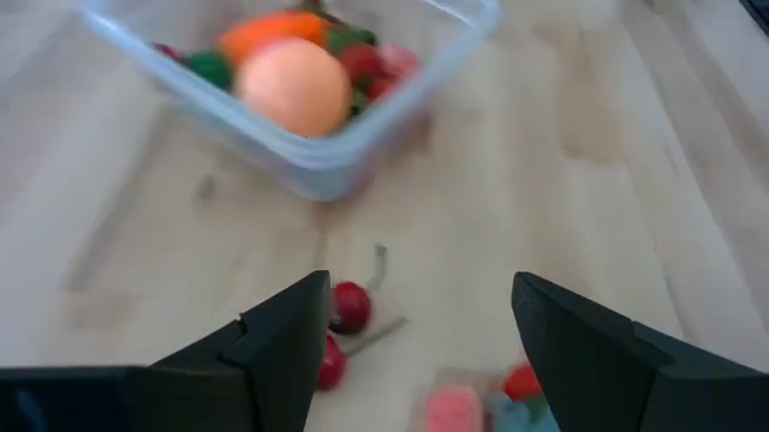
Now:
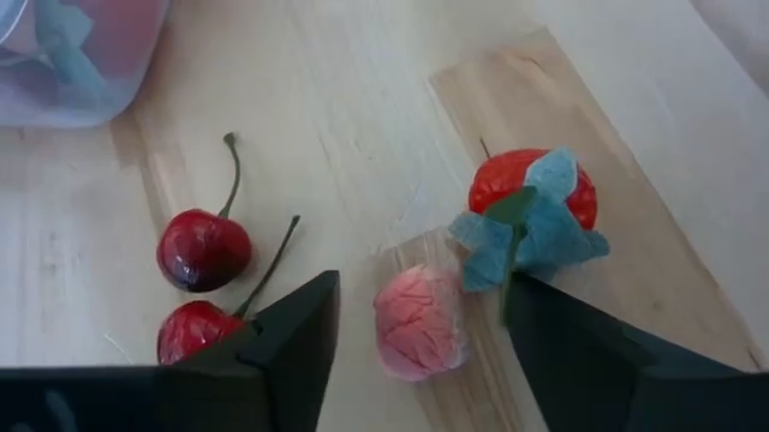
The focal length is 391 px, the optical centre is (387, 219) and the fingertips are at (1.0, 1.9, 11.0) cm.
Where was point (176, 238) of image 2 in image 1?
[338, 296]
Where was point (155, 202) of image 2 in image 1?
[318, 258]
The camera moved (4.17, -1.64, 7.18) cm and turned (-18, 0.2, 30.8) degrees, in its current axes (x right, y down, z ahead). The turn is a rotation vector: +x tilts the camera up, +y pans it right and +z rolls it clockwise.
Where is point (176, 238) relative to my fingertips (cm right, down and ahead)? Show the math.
In image 1: (338, 296)
Lens distortion: small
With the camera's turn undone = (338, 296) rotated by (18, -0.2, -30.8) degrees = (351, 192)
Disparity in x = 351 - 176 = 175 px
Pixels from centre = 351 - 387 = -36 px
Depth = (focal length * move right - pixels from centre * move ahead) / disparity = (391 * 4.17 - (-36) * 7.18) / 175 = (1630.47 - (-258.48)) / 175 = 1888.95 / 175 = 10.8 cm
Right of the camera = (x - centre x) * depth / focal length = (176 - 387) * 10.8 / 391 = -5.8 cm
Down from the camera = (y - centre y) * depth / focal length = (238 - 219) * 10.8 / 391 = 0.5 cm
Offset = (right, down, depth) - fingertips = (-5.8, 0.5, 10.8) - (1.0, 1.9, 11.0) = (-6.8, -1.4, -0.2) cm
Between the fingers? no
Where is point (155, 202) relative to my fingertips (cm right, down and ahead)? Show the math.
In image 1: (318, 258)
Lens distortion: small
With the camera's turn undone = (318, 258) rotated by (18, -0.2, -30.8) degrees = (314, 171)
Disparity in x = 314 - 155 = 159 px
Pixels from centre = 314 - 387 = -73 px
Depth = (focal length * move right - pixels from centre * move ahead) / disparity = (391 * 4.17 - (-73) * 7.18) / 159 = (1630.47 - (-524.14)) / 159 = 2154.61 / 159 = 13.6 cm
Right of the camera = (x - centre x) * depth / focal length = (155 - 387) * 13.6 / 391 = -8.1 cm
Down from the camera = (y - centre y) * depth / focal length = (202 - 219) * 13.6 / 391 = -0.6 cm
Offset = (right, down, depth) - fingertips = (-8.1, -0.6, 13.6) - (1.0, 1.9, 11.0) = (-9.1, -2.5, 2.6) cm
Between the fingers? no
